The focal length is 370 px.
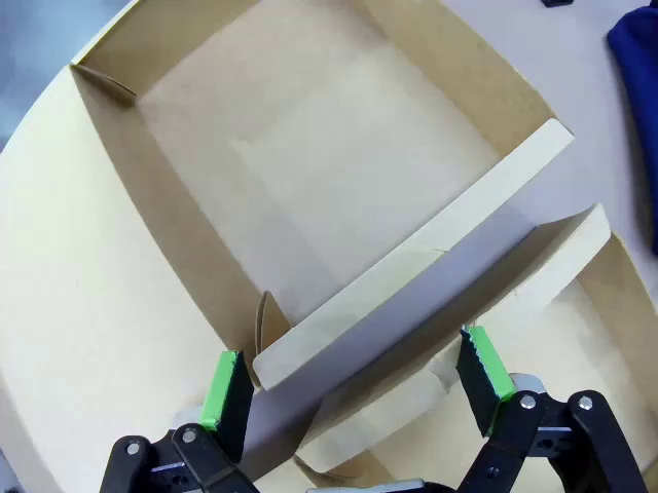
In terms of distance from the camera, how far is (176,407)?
15.8 centimetres

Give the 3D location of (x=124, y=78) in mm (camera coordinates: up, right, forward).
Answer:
(136, -159, 239)

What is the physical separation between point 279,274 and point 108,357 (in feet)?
0.396

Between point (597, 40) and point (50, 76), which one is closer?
point (597, 40)

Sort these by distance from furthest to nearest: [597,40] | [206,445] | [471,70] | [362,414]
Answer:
[597,40] > [471,70] > [362,414] > [206,445]

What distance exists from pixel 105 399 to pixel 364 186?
203 mm

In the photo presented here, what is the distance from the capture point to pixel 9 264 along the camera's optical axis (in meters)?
0.177

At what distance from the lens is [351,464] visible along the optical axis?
0.655 feet

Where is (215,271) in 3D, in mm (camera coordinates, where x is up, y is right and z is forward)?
(-11, -65, 207)

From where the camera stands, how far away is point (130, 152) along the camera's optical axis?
204 mm

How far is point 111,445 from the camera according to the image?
16.1cm

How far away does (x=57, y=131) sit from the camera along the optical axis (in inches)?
7.01

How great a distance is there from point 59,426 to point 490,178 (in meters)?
0.270

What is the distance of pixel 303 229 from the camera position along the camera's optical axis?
245 millimetres

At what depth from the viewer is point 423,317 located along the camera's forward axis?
0.231 m

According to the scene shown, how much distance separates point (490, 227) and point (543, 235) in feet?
0.162

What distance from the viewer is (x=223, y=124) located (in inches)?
10.08

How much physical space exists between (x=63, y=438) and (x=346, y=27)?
34.6 cm

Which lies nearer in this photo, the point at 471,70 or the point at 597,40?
the point at 471,70

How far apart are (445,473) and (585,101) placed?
11.83 inches

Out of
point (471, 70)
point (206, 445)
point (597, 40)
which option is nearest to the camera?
point (206, 445)

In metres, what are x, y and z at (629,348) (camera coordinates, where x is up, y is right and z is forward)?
(-0.067, 0.208, 0.192)

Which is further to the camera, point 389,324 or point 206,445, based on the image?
point 389,324
